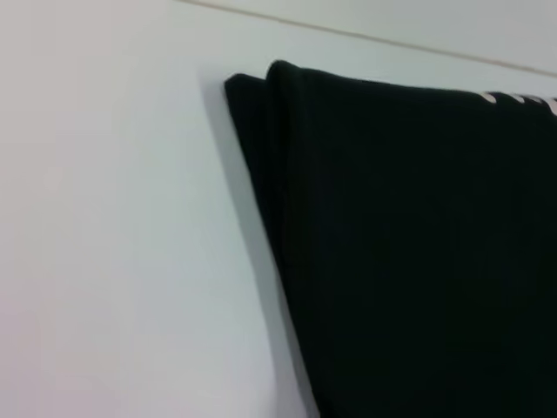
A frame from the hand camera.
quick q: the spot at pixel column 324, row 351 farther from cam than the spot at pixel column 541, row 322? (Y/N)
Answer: N.
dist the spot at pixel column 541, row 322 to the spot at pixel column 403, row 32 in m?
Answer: 0.231 m.
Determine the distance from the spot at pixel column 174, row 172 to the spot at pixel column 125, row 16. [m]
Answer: 0.105 m.
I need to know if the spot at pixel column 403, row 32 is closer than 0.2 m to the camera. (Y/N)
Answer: N.
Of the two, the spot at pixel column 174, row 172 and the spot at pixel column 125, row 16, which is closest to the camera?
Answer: The spot at pixel column 174, row 172.
